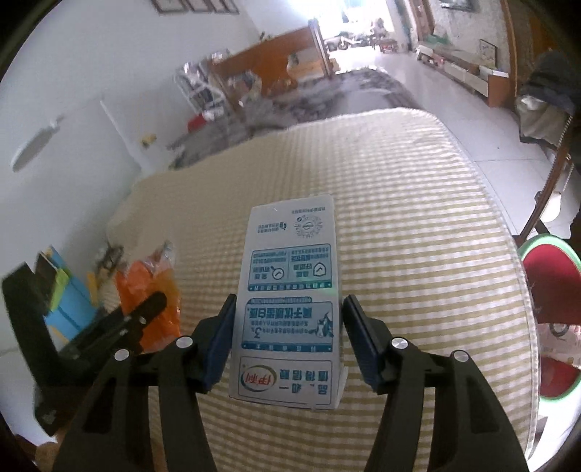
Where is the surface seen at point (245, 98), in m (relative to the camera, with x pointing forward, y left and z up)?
(0.688, 0.169, 0.540)

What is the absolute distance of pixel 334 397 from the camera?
74 millimetres

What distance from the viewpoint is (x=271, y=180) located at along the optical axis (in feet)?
1.040

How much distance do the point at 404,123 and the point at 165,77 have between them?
117.8 cm

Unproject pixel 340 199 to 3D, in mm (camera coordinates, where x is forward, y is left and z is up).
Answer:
(247, -56, 52)

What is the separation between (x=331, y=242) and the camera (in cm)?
10.9

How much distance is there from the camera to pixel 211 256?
11.01 inches

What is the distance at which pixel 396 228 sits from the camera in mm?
200

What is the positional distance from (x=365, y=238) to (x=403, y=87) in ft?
1.378

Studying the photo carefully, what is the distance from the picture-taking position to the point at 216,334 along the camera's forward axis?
0.271 ft

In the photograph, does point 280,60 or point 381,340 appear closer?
point 381,340

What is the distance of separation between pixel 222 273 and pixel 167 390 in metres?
0.210

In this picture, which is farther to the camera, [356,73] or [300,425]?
[356,73]

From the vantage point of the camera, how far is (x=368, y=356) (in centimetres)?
7.5

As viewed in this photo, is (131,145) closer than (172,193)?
No

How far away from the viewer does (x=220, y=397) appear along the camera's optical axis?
17.1 cm

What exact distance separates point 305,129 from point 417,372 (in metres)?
0.400

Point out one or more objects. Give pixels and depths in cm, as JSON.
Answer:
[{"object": "white-and-blue milk carton", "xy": [290, 290], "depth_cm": 10.2}]
